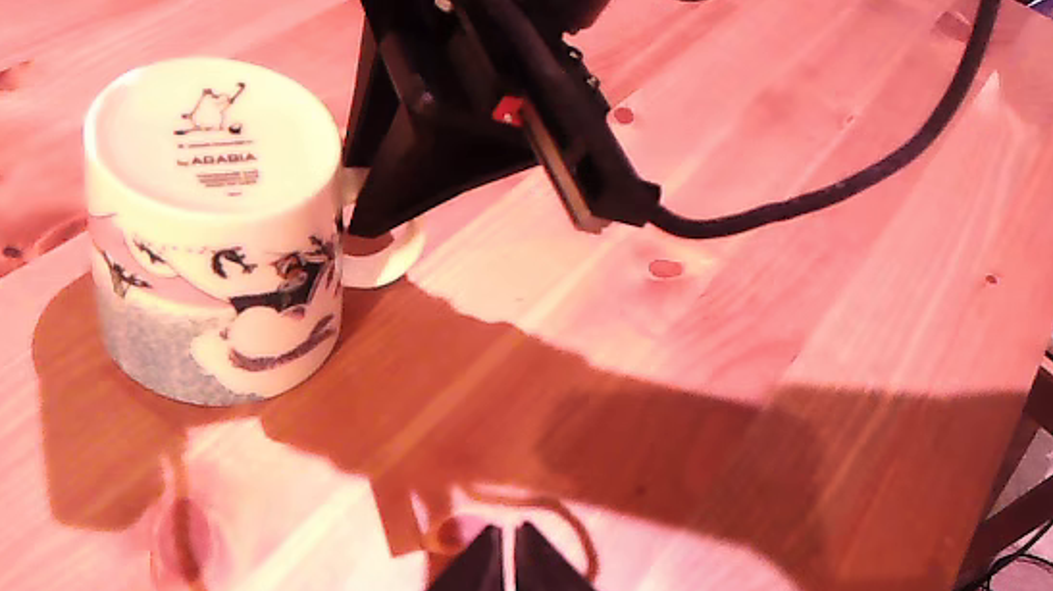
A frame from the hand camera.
To grasp the coffee cup @ [216, 235], the gripper must open about 0.098 metres.
The coffee cup @ [216, 235] lies at roughly 0.240 metres from the camera.
